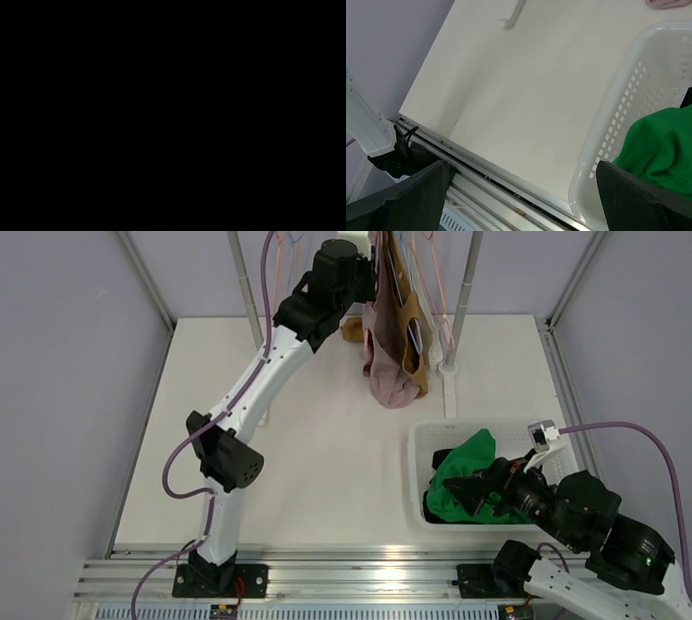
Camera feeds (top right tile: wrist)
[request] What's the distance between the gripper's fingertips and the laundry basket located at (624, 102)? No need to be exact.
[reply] Approximately 0.23m
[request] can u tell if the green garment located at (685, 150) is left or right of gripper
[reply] Right
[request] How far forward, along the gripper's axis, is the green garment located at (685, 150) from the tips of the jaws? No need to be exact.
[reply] Approximately 0.05m
